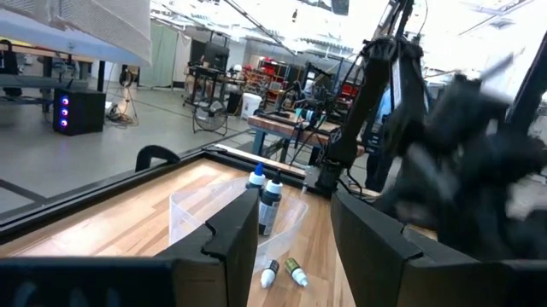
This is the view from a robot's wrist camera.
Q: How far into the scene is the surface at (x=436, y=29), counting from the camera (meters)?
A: 4.36 m
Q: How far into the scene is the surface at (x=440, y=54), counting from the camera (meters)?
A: 4.47 m
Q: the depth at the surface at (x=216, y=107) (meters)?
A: 5.30 m
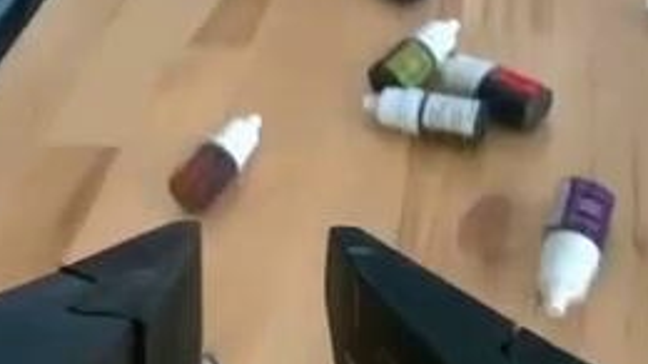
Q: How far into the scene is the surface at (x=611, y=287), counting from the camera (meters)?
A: 0.28 m
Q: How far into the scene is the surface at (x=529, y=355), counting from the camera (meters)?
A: 0.07 m
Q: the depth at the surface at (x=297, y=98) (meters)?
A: 0.35 m
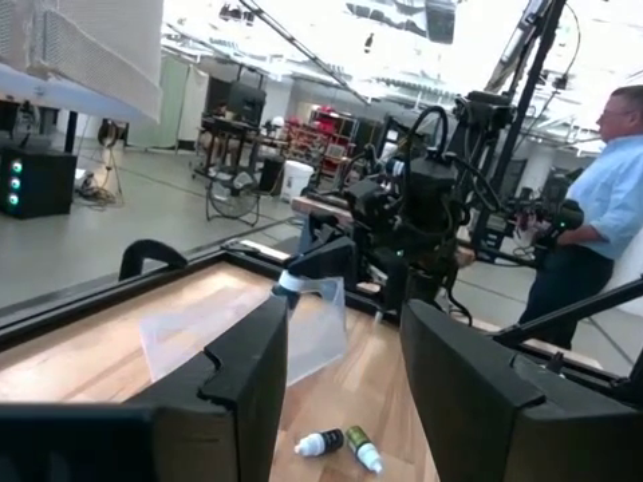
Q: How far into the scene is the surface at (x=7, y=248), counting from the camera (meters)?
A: 2.87 m
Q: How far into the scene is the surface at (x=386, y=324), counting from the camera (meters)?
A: 0.79 m
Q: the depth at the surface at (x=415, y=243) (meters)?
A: 0.54 m
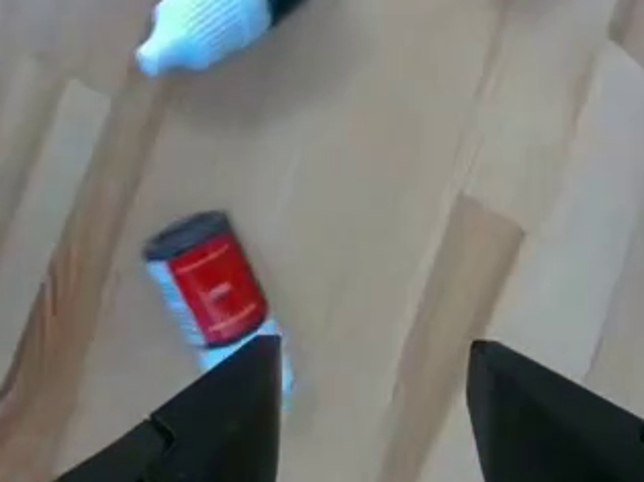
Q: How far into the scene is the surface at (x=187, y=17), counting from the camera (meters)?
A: 0.13 m
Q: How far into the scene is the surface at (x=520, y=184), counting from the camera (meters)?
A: 0.20 m
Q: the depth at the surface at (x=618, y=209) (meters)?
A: 0.23 m
